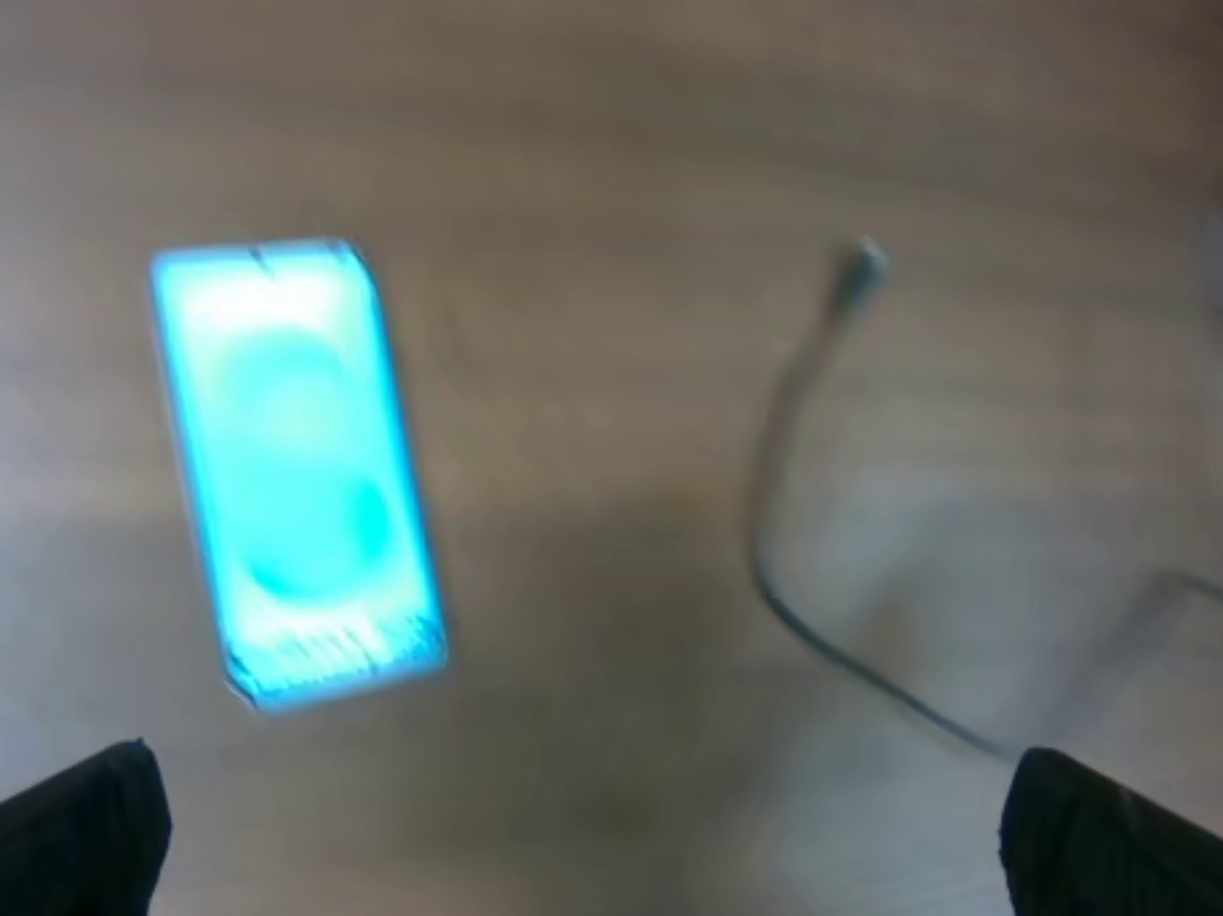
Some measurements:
width check, the phone vs 10 centimetres: is it wider
Answer yes or no. no
